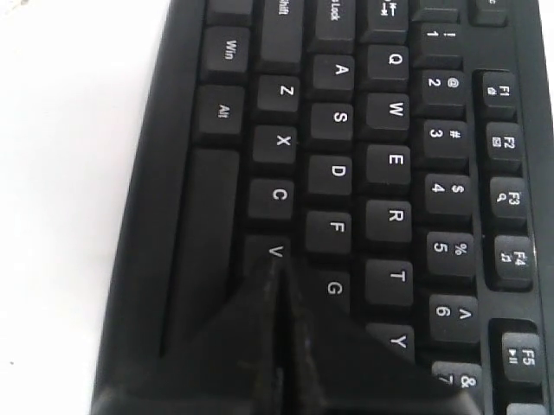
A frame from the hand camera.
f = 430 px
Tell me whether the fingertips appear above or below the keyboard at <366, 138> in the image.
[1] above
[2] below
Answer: [2]
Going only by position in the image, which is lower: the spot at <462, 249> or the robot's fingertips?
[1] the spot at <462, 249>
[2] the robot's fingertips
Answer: [2]
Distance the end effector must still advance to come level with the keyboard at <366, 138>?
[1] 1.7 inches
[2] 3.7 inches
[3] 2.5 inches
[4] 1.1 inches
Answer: [1]
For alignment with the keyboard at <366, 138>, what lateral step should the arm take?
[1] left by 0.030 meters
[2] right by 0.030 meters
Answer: [2]
